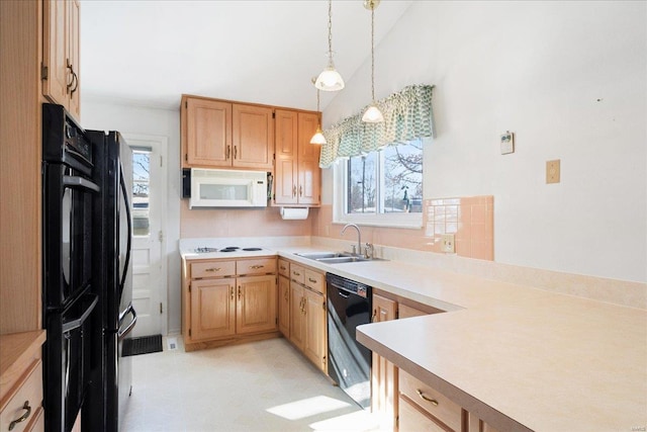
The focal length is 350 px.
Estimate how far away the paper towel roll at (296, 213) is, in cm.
382.8
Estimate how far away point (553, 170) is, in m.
1.648
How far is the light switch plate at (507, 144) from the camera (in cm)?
185.4
